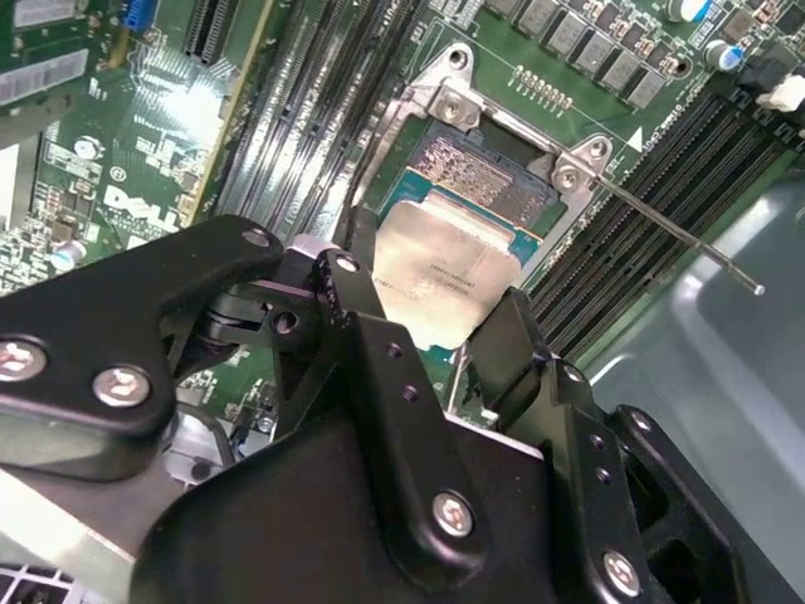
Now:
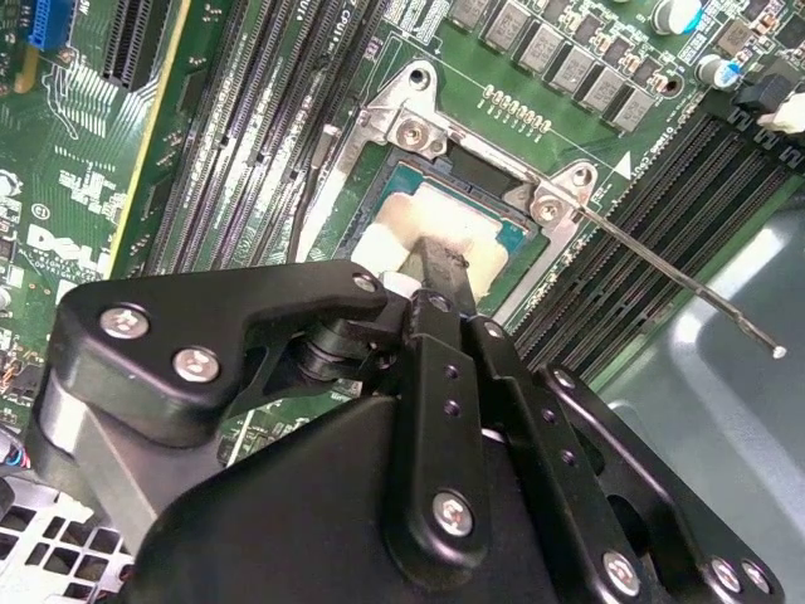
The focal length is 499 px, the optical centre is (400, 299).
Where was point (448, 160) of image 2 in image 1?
[480, 132]
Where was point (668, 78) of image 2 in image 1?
[678, 61]
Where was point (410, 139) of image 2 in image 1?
[449, 113]
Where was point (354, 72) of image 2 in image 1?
[401, 52]
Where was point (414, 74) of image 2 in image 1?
[453, 55]
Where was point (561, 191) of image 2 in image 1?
[580, 162]
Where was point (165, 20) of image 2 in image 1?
[238, 5]
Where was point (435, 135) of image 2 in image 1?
[470, 110]
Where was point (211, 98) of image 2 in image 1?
[275, 74]
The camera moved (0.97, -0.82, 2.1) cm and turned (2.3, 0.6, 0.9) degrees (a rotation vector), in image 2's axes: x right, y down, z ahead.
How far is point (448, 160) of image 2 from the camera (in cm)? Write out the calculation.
Match in image 1: (480, 132)
Lens distortion: small
Without the rotation = (480, 132) rotated by (-2.3, -0.6, -0.9) degrees = (471, 153)
Shift in x = 471 - 448 = 23 px
Pixels from centre = 471 - 400 = 71 px
Depth = (focal length · move right - pixels from centre · move ahead) / shift = (499 · 0.97 - 71 · 2.1) / 23 = (484.03 - 149.1) / 23 = 334.93 / 23 = 14.6 cm
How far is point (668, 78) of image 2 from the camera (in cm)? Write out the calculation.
Match in image 1: (678, 61)
Lens distortion: small
Without the rotation = (678, 61) rotated by (-2.3, -0.6, -0.9) degrees = (663, 82)
Shift in x = 663 - 668 = -5 px, too small to triangulate
Depth ≈ 13.6 cm
